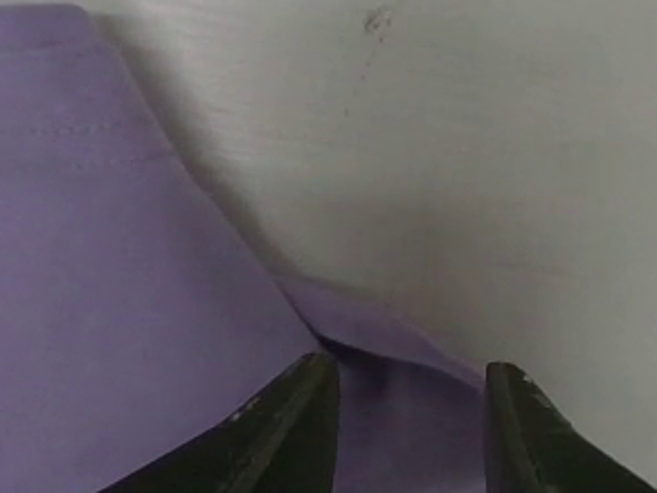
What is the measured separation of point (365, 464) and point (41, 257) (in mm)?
82

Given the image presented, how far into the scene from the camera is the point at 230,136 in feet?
0.59

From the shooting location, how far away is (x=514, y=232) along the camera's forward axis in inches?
7.21

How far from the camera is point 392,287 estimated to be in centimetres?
18.8

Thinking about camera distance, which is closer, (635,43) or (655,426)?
(635,43)

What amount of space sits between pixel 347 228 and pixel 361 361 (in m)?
0.03

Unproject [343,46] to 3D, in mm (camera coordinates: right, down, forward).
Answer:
(3, -38, 172)

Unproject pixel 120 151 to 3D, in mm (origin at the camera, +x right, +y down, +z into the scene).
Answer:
(-40, -18, 181)

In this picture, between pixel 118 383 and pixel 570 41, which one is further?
pixel 118 383

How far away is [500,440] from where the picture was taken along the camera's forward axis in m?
0.11

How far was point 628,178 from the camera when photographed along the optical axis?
17.8 centimetres

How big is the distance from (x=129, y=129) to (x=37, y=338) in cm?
5.1

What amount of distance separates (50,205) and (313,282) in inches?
2.15

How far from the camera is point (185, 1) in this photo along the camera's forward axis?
171mm

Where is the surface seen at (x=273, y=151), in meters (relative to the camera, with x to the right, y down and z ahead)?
(-0.010, -0.019, 0.180)

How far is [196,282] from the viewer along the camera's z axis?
0.617 ft

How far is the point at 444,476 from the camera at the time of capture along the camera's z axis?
19.7cm

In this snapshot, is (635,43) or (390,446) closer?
(635,43)

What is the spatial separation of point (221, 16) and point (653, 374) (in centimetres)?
12.0

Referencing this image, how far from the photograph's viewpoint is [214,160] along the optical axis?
0.594ft
